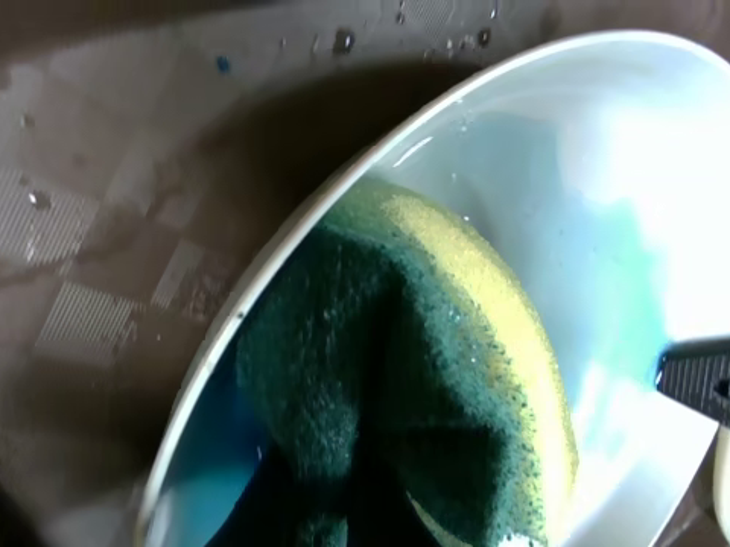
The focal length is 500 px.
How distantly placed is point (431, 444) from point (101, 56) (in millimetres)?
74

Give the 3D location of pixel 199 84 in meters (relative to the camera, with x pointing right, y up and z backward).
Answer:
(-0.024, 0.028, -0.070)

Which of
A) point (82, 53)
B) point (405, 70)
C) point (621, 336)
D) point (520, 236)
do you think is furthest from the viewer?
point (621, 336)

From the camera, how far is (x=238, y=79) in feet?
0.239

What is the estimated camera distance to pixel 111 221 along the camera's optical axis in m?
0.070

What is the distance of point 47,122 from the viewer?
0.201 ft

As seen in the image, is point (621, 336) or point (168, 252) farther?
point (621, 336)

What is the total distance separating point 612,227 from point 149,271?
0.113 metres

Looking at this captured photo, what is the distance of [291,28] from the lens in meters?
0.075

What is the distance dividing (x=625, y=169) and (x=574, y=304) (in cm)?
3.6

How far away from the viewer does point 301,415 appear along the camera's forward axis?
0.072 metres

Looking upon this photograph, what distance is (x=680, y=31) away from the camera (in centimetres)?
12.7

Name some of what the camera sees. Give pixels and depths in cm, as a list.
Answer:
- sponge (403, 380): 7.6 cm

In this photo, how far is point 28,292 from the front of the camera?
6.6 cm

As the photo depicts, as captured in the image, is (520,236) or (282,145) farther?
(520,236)

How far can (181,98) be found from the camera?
70mm

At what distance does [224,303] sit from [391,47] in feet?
0.172

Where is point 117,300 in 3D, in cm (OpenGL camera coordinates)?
(-3.8, -0.4, -7.4)
